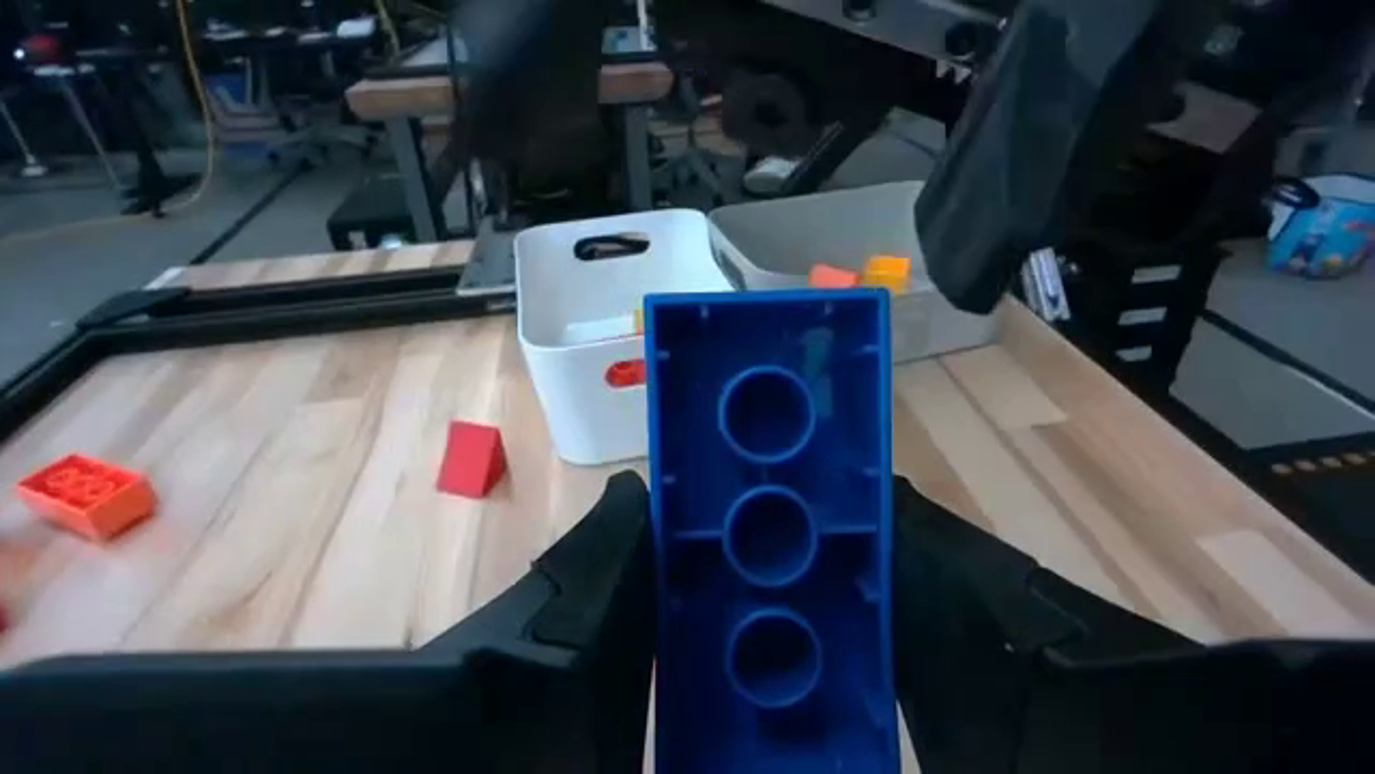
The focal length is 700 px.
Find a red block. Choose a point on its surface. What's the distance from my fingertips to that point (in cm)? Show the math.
Where the fingertips would meet: at (758, 515), depth ≈ 11.0 cm
Red block: at (475, 459), depth ≈ 38.2 cm
Ahead = object depth - fingertip depth = 38.2 - 11.0 = 27.2 cm
Right of the fingertips ≈ -13.0 cm
Down from the fingertips ≈ 1.7 cm
Distance = √(ahead² + right² + down²) = √(27.2² + (-13.0)² + 1.7²) = 30.2 cm
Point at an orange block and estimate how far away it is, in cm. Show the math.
Position in the image: (82, 493)
Edge pixels: (70, 530), (101, 461)
Span in the image = √((101 - 70)² + (530 - 461)²) = 76 px
True span ≈ 4.0 cm
Distance = focal length × true span / span in the image = 700 × 4.0 / 76 = 36.8 cm
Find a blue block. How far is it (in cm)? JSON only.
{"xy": [770, 362], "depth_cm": 9.4}
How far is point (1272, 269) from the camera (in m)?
2.434
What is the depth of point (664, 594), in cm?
9.3
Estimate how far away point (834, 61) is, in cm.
14.8
